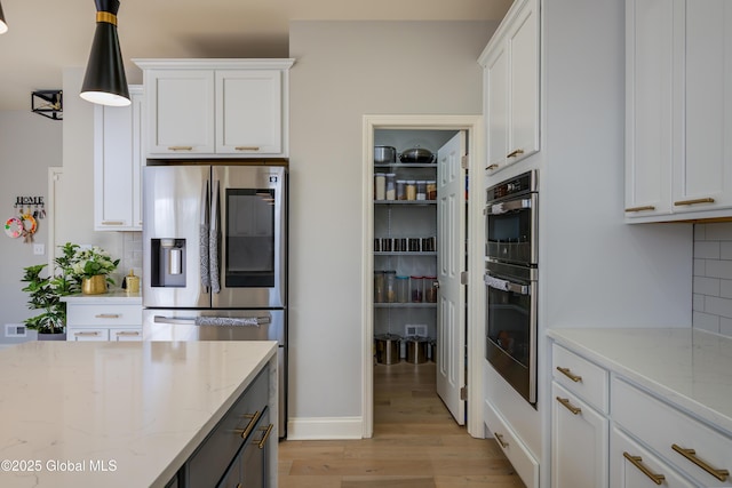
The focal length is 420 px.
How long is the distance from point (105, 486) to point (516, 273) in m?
1.86

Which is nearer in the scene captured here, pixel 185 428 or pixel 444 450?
pixel 185 428

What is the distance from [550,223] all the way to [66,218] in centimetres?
368

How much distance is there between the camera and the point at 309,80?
2797mm

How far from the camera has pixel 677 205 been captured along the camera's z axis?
151cm

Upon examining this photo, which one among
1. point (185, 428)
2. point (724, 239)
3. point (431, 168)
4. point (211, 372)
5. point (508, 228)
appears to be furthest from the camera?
point (431, 168)

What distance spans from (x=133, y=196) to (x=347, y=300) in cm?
186

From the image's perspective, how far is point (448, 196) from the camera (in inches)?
126

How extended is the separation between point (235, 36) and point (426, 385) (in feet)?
10.6

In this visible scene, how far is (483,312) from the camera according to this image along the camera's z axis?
275 cm

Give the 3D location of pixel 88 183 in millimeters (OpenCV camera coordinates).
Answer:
(-2308, -505, 3494)

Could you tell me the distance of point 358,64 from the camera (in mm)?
2803

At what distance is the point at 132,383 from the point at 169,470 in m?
0.50

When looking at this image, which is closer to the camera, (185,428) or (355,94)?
(185,428)

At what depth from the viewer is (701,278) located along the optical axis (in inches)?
71.2

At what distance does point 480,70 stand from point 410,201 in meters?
1.63

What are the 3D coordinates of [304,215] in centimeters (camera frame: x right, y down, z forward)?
(-41, -19, 282)

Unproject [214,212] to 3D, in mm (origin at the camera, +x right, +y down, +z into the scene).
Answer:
(-952, -201, 2639)

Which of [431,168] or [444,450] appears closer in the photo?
[444,450]

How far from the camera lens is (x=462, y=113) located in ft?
9.14

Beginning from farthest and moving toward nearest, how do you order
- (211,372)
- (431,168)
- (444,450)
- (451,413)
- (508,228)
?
(431,168), (451,413), (444,450), (508,228), (211,372)

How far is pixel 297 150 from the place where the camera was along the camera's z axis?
110 inches

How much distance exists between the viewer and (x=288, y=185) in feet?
9.09
